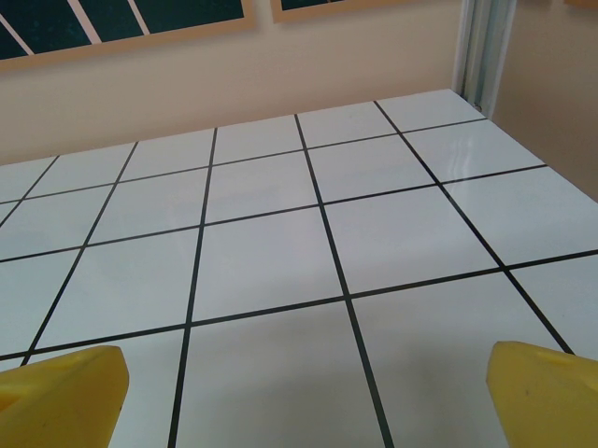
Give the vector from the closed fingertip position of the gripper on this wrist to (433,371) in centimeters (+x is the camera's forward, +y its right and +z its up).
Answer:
(9.2, 6.6, -3.8)

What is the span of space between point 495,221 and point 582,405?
223 millimetres

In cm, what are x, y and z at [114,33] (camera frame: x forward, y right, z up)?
(39.7, -20.0, 21.2)

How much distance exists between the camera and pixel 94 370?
81mm

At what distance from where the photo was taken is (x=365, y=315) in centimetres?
21.6

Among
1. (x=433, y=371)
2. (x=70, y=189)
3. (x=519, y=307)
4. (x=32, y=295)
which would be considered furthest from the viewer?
(x=70, y=189)

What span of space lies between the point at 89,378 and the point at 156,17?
422 millimetres

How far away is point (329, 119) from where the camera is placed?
0.436 metres

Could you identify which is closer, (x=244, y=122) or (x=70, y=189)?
(x=70, y=189)

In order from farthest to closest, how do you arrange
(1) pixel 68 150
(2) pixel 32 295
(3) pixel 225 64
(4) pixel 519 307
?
1. (1) pixel 68 150
2. (3) pixel 225 64
3. (2) pixel 32 295
4. (4) pixel 519 307

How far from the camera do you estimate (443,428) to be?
16.4 cm

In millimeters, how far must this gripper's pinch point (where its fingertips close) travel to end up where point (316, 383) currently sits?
106

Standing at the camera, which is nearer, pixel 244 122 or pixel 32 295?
pixel 32 295

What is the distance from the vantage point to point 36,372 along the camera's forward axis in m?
0.076

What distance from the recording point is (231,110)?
1.520 ft

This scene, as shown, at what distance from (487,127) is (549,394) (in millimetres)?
358

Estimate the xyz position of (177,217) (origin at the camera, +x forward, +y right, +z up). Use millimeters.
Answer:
(320, -106, 9)

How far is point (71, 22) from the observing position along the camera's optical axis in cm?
38.6

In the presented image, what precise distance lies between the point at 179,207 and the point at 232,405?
0.639 ft

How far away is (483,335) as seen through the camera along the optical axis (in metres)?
0.196

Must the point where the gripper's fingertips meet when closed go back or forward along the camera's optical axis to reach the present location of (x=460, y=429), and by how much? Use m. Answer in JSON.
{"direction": "forward", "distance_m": 0.070}

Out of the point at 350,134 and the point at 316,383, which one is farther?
the point at 350,134

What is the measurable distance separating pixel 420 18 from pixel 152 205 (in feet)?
1.208

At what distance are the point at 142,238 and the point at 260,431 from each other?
191mm

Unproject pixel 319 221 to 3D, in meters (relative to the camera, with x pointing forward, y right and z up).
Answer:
(0.289, 0.016, 0.005)

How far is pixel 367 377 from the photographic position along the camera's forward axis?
0.613 ft

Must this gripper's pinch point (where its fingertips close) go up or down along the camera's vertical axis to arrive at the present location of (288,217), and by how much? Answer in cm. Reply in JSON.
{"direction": "up", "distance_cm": 4.2}
